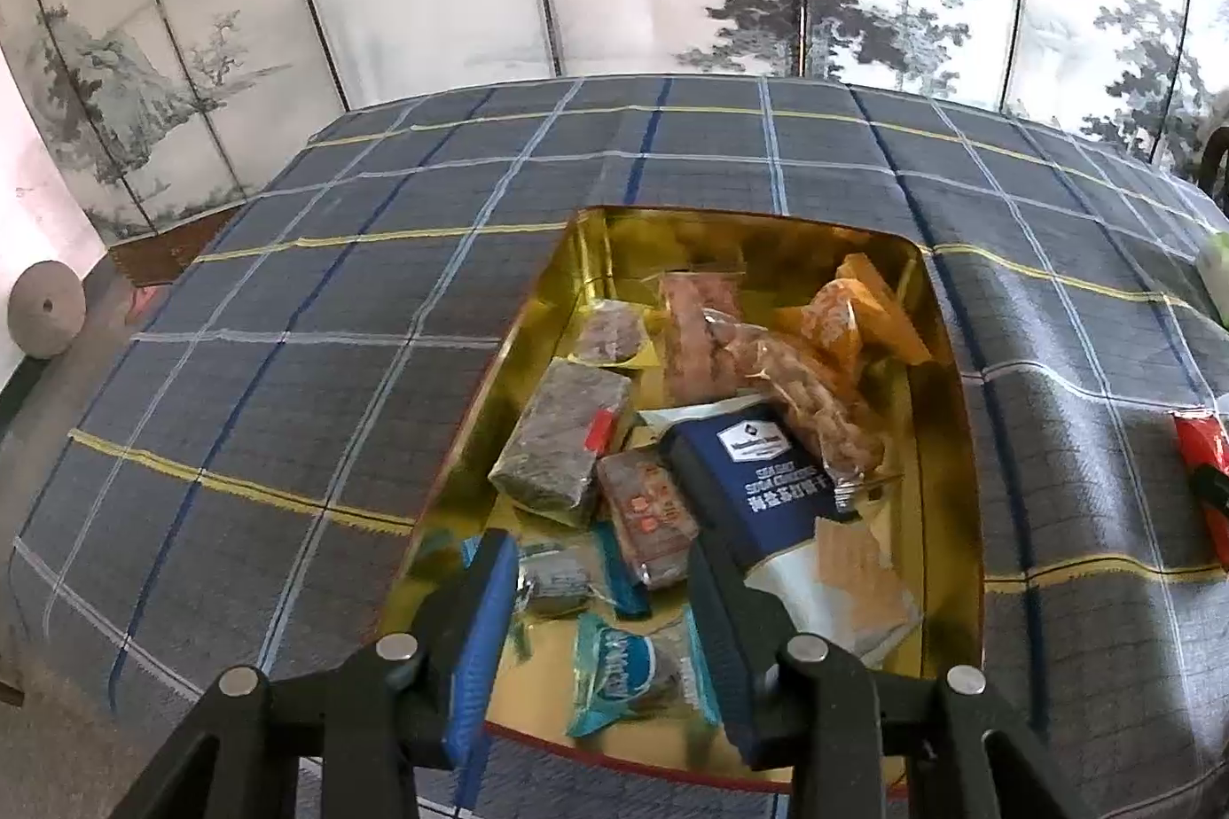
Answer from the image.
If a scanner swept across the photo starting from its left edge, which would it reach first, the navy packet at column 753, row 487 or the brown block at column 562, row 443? the brown block
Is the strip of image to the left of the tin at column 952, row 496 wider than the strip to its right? yes
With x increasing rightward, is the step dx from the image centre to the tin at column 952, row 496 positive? yes
